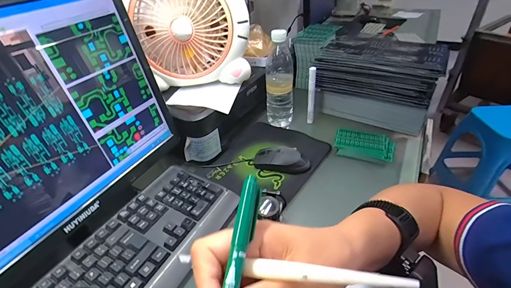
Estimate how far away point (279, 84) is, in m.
0.619
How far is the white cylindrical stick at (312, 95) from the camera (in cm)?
65.6
